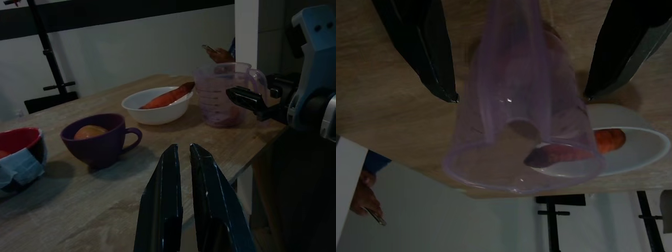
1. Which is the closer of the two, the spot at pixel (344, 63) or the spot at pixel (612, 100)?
spot at pixel (344, 63)
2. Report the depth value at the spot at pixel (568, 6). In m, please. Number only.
0.163
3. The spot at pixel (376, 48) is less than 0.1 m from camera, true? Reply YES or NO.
NO
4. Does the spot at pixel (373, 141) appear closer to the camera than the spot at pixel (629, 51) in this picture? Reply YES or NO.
NO
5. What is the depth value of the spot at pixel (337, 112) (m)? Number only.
0.307
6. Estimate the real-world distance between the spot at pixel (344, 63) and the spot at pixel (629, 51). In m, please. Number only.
0.252
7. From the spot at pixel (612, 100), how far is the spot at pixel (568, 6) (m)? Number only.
0.143
